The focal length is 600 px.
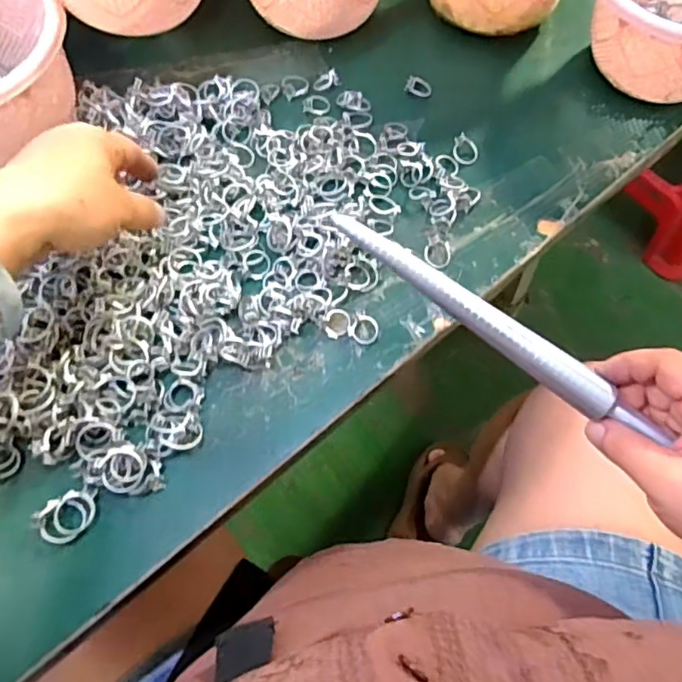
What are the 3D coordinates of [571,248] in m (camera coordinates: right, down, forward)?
(0.509, -0.204, 1.271)

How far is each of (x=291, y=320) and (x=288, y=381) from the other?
3.9cm

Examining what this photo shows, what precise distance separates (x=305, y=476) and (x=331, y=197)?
74.2 centimetres

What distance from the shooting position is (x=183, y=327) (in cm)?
39.2

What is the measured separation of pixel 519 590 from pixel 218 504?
174mm

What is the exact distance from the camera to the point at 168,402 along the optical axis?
38.0 centimetres

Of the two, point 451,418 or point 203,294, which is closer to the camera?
point 203,294

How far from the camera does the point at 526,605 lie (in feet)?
0.984

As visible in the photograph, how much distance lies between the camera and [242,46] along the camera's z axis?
51.7 centimetres

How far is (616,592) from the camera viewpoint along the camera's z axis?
1.420ft

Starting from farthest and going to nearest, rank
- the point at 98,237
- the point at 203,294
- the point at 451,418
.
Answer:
the point at 451,418, the point at 203,294, the point at 98,237

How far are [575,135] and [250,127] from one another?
9.94 inches

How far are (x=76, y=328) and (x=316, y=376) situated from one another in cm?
15.7

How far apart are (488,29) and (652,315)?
34.64 inches

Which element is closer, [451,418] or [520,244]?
[520,244]

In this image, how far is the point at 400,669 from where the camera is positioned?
0.651 ft

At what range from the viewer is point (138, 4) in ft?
1.389

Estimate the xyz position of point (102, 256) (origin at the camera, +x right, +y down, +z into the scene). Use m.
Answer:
(-0.158, -0.057, 0.415)

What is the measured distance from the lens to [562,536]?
0.474 m

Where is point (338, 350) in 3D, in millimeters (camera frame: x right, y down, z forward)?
(0, 5, 390)

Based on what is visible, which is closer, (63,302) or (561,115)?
(63,302)

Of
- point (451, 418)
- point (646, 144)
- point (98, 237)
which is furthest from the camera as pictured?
point (451, 418)

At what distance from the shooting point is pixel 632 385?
318mm
